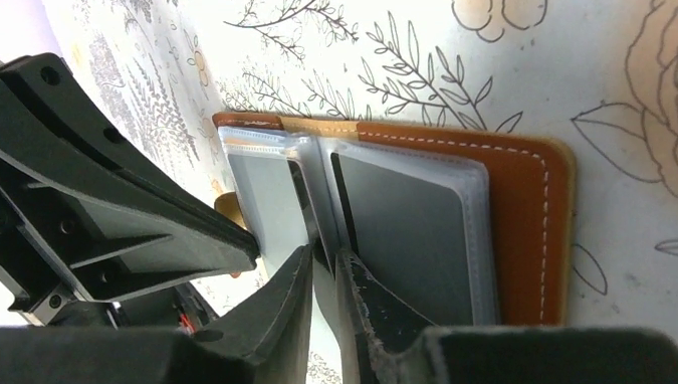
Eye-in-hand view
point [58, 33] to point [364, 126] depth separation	43 cm
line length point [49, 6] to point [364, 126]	58 cm
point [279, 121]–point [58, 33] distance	55 cm
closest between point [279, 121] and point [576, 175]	point [576, 175]
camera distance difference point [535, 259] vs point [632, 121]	2 cm
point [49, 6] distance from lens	53 cm
